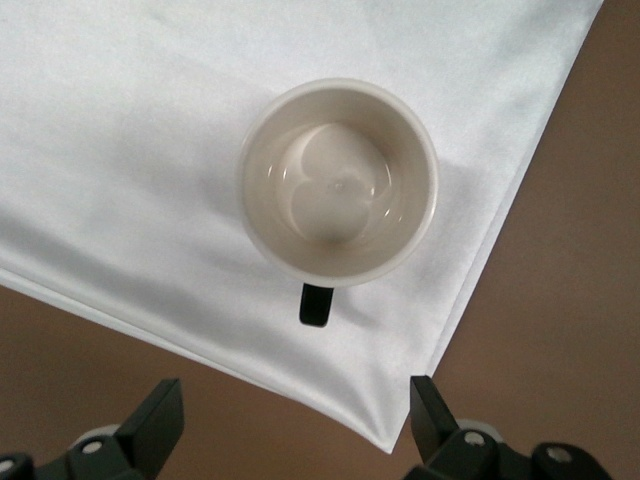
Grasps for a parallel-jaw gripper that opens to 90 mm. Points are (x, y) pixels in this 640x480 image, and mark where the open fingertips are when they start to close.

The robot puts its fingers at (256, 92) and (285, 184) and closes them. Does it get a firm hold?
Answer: No

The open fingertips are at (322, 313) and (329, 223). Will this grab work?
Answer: Yes

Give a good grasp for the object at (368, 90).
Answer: [[225, 259], [313, 207]]

